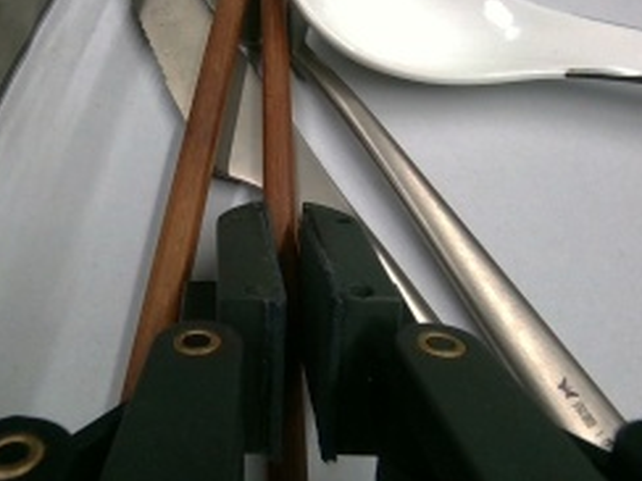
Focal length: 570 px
The depth of the white spoon at 461,19 exceeds that of the surface at 53,413 by 37 millimetres.
The depth of the steel knife at 167,30 exceeds that of the surface at 235,356 by 68 millimetres.
The depth of the surface at 74,59 exceeds that of the surface at 395,429 by 62 millimetres.
Along the camera's viewing axis, the surface at 164,187 is 121 millimetres out.
The z-distance from the camera to the surface at 51,237 is 113 millimetres.
From the surface at 235,356 to the white spoon at 461,19 it is 105 millimetres.
Measured from the camera, the surface at 506,319 is 115 millimetres away.
